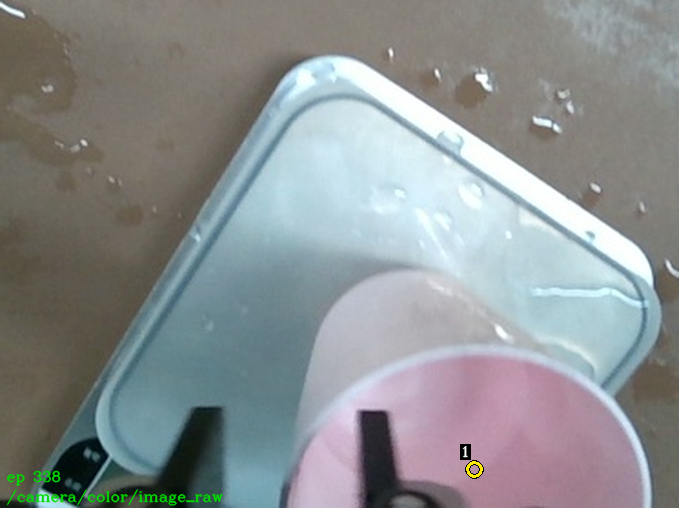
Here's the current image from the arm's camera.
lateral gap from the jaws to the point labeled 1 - Right: 5.3 cm.
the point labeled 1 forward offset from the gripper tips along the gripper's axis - 4.9 cm.
